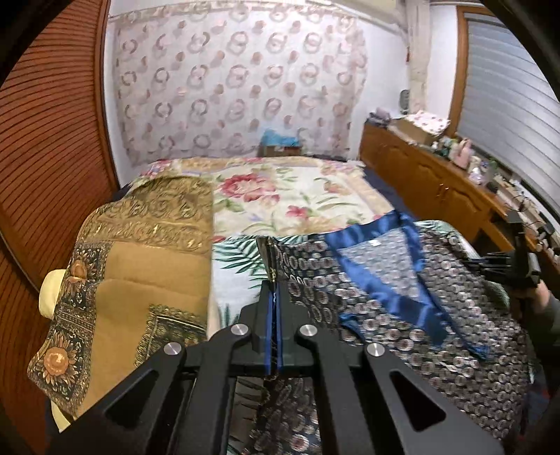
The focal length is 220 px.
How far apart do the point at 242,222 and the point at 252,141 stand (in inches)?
53.62

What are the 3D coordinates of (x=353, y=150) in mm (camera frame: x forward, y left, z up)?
(2102, -848, 922)

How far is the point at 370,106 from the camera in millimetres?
1806

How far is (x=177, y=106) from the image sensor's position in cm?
151.8

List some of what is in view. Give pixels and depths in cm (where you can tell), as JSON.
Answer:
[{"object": "wooden cabinet", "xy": [438, 182], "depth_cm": 122.3}, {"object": "gold patterned blanket", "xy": [140, 259], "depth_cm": 17.8}, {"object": "floral cover", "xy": [287, 196], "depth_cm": 98.2}, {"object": "wooden slatted door", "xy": [45, 140]}, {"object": "dark blue garment", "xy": [420, 315], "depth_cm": 21.7}]

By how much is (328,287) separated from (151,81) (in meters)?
2.090

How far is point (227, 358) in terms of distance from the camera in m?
0.061

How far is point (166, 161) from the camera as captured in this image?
3.767 feet

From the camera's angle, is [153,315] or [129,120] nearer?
[153,315]

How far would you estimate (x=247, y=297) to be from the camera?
250 mm

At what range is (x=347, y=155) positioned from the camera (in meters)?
2.118

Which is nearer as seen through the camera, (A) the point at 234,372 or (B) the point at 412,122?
(A) the point at 234,372

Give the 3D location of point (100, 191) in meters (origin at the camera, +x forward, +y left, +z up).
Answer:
(0.771, 0.832, 0.211)

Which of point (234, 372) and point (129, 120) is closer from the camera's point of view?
point (234, 372)

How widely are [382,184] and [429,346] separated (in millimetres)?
1245

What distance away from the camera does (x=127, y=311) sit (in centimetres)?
14.6

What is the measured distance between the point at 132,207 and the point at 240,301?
0.177 meters

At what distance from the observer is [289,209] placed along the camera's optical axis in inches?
35.42
